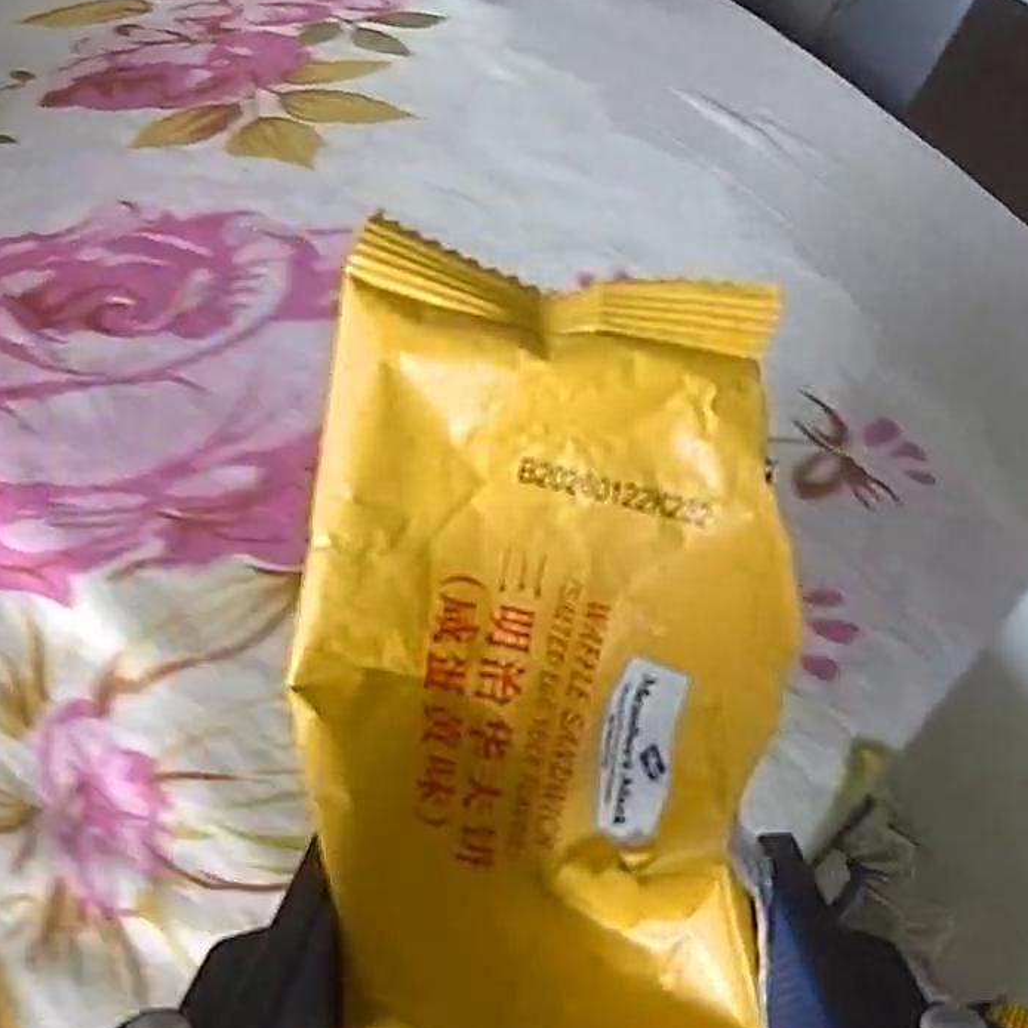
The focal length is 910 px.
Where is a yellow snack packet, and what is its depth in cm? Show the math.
Location: (547, 677)
Edges: (286, 673), (786, 689)
Size in pixels = √((786 − 286)² + (689 − 673)²) = 500 px
Actual size ≈ 5.7 cm
Distance from the camera = focal length × actual size ÷ size in pixels = 910 × 5.7 ÷ 500 = 10.4 cm
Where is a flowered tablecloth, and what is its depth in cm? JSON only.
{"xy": [117, 529], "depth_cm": 17.9}
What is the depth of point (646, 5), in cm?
33.0
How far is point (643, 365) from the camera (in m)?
0.097
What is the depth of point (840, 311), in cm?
26.1
